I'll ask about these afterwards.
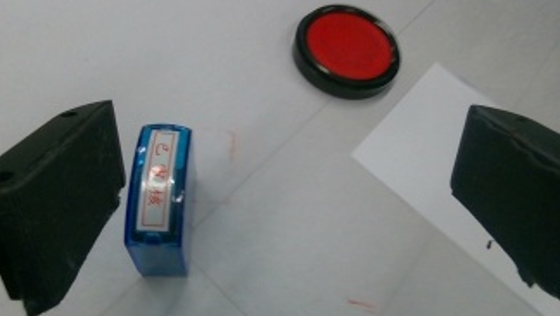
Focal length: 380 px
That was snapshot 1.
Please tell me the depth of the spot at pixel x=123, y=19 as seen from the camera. 0.230 m
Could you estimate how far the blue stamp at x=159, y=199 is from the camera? 0.124 m
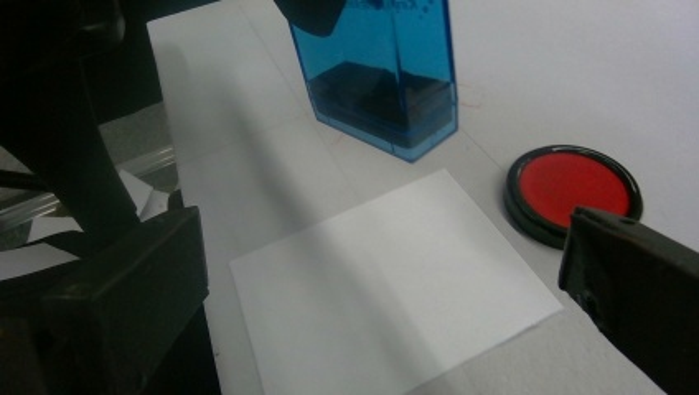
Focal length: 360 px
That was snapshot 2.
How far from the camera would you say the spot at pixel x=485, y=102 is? 0.268 m
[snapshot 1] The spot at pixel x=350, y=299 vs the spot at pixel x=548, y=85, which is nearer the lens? the spot at pixel x=350, y=299
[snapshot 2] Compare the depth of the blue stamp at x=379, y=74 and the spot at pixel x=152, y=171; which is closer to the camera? the blue stamp at x=379, y=74
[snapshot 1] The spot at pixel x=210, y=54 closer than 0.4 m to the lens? yes
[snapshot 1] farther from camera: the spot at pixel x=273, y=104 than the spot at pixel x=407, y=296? yes
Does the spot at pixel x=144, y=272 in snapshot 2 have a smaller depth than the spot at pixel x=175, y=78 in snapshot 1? yes
